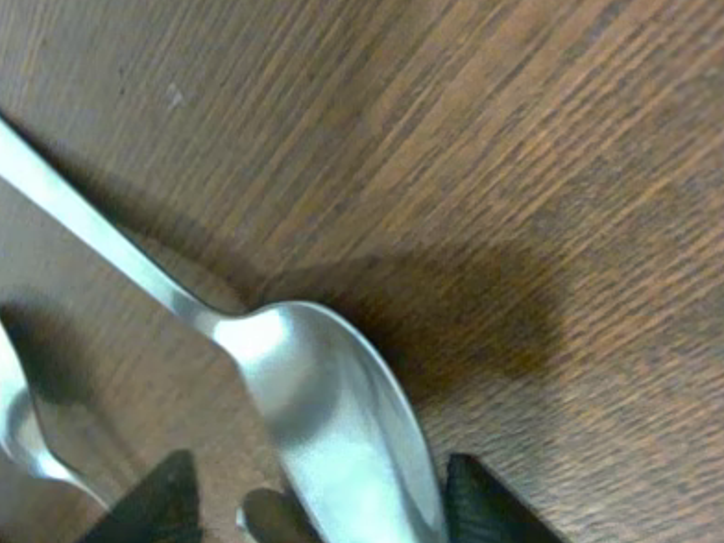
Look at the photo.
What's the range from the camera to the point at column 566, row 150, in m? about 0.093 m
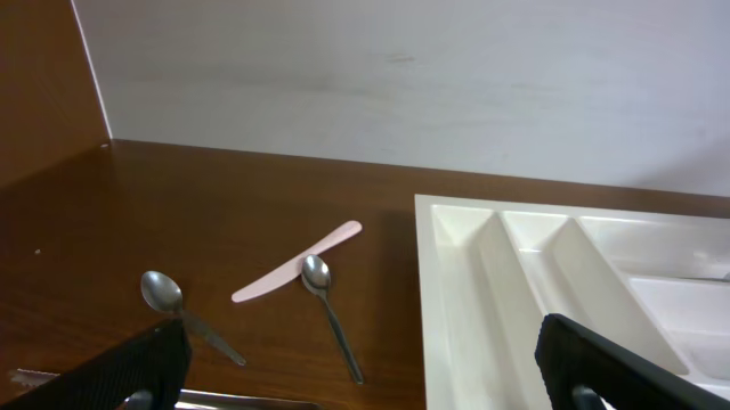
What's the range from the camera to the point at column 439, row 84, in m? about 0.556 m
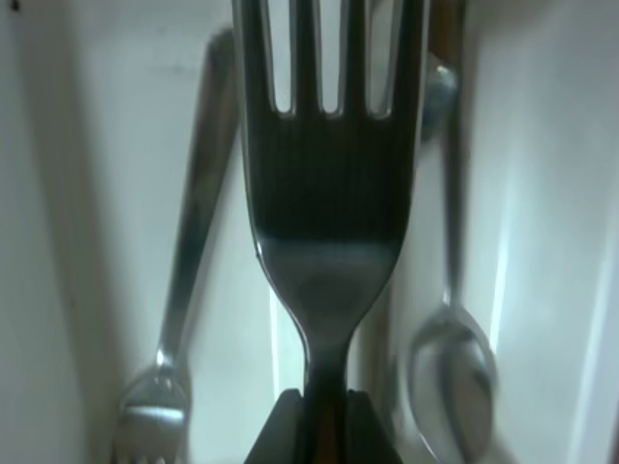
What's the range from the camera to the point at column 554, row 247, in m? about 0.186 m
